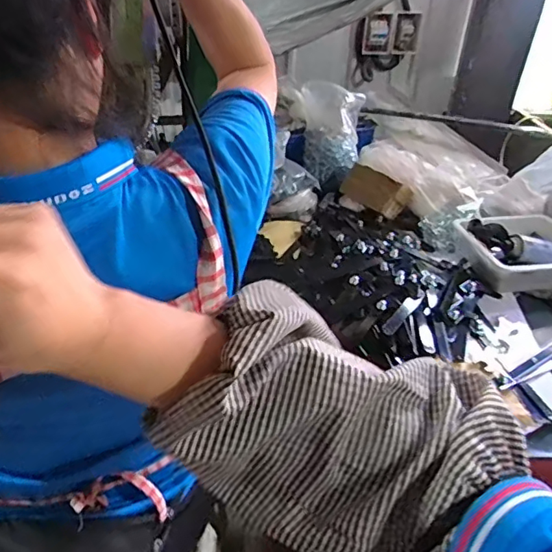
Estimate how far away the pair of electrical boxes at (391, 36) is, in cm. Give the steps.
Edges: (362, 33), (419, 33)
Physical span ≈ 19.6 cm
Span in pixels = 419 - 362 = 57 px
Focal length ≈ 520 px
Distance from the camera = focal length * physical span / span in pixels = 520 * 19.6 / 57 = 178.8 cm
